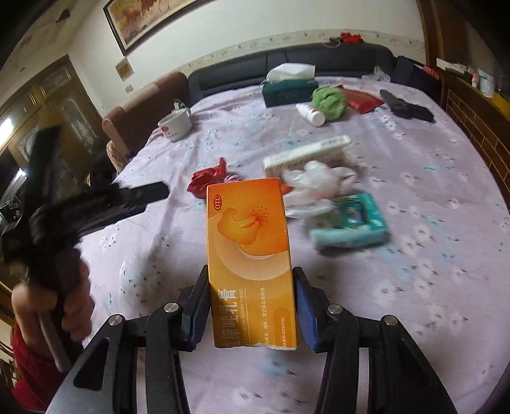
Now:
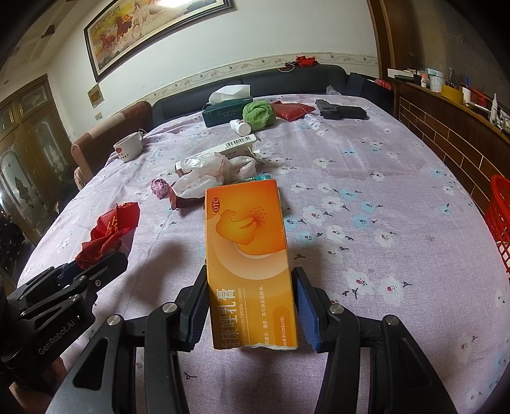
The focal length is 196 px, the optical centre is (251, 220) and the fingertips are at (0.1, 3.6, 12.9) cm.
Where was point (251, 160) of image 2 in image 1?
[354, 174]
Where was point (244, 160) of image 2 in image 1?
[347, 173]
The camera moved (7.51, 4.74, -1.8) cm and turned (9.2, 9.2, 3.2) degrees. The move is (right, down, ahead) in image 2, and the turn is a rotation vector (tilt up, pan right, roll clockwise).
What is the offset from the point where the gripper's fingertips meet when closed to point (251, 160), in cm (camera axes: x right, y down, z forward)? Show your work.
In image 1: (354, 174)
Lens distortion: too large to triangulate
Depth ~ 22.3 cm
Right of the camera ~ 0.0 cm
Down from the camera ~ -7.0 cm
From the fingertips = (right, down, depth) - fingertips = (0.0, -7.0, 22.3) - (0.1, 3.6, 12.9) = (-0.1, -10.6, 9.4) cm
Would closing now pinch that exact spot? no
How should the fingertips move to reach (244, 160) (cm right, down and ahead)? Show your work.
In image 1: (347, 173)
Lens distortion: too large to triangulate
Depth ~ 22.1 cm
Right of the camera = (x - centre x) * depth / focal length = (244 - 251) * 22.1 / 196 = -0.8 cm
Down from the camera = (y - centre y) * depth / focal length = (160 - 220) * 22.1 / 196 = -6.8 cm
From the fingertips = (right, down, depth) - fingertips = (-0.8, -6.8, 22.1) - (0.1, 3.6, 12.9) = (-0.9, -10.4, 9.2) cm
Would closing now pinch that exact spot? no
